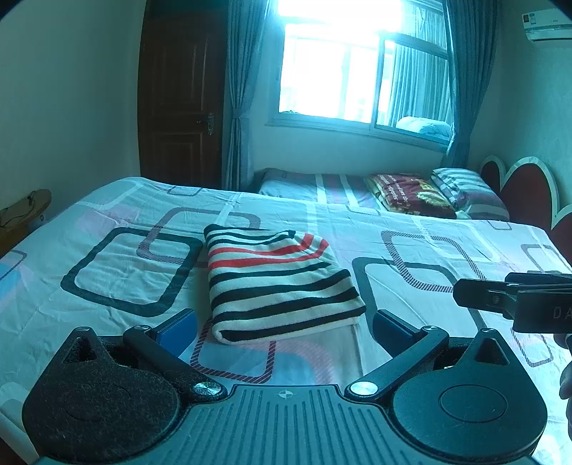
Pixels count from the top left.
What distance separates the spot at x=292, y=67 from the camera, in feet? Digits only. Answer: 6
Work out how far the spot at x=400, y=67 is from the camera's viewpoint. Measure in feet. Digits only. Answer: 8
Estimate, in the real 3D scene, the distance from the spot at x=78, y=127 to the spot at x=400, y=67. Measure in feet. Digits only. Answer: 11
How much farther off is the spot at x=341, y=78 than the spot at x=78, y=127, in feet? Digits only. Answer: 2
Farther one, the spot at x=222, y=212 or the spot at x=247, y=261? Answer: spot at x=222, y=212
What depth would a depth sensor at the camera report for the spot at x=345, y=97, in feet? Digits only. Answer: 6
